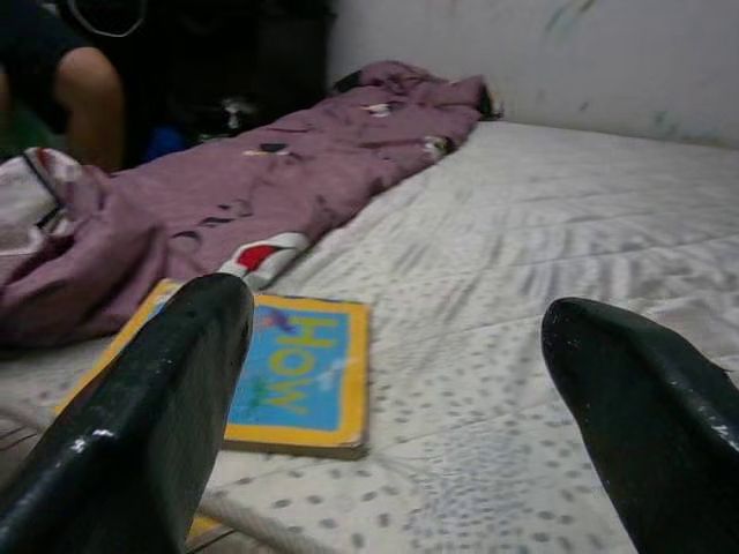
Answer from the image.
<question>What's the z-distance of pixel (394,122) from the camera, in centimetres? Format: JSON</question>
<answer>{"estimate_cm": 110.2}</answer>
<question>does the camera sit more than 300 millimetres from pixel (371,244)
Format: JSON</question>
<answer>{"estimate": true}</answer>
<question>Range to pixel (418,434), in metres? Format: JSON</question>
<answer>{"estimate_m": 0.312}</answer>
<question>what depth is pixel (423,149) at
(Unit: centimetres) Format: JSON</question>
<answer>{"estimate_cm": 92.8}</answer>
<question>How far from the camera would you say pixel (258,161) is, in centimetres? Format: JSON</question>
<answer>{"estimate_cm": 80.3}</answer>
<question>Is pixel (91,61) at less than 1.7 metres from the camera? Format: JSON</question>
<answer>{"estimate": true}</answer>
